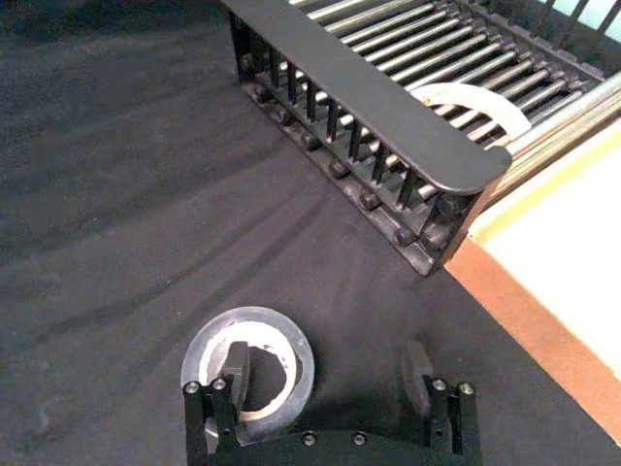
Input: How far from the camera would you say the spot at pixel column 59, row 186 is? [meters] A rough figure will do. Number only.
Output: 0.26
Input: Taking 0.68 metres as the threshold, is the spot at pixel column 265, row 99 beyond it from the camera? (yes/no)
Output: no
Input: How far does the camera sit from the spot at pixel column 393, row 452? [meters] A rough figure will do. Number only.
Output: 0.12
